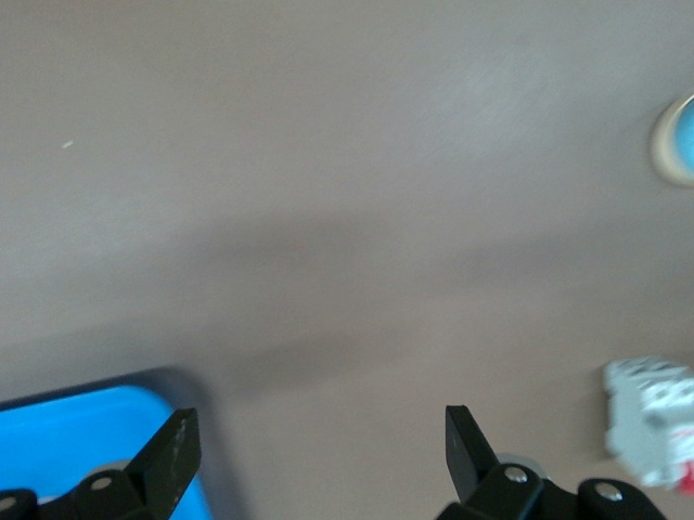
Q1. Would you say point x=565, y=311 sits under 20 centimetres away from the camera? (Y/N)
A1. N

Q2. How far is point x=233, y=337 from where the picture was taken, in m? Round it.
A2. 0.32 metres

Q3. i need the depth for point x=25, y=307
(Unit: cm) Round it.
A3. 32 centimetres

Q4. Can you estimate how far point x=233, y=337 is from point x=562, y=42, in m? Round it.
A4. 0.31 metres

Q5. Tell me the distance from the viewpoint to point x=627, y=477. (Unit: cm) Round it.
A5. 33 centimetres

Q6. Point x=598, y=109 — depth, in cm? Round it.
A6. 28 centimetres

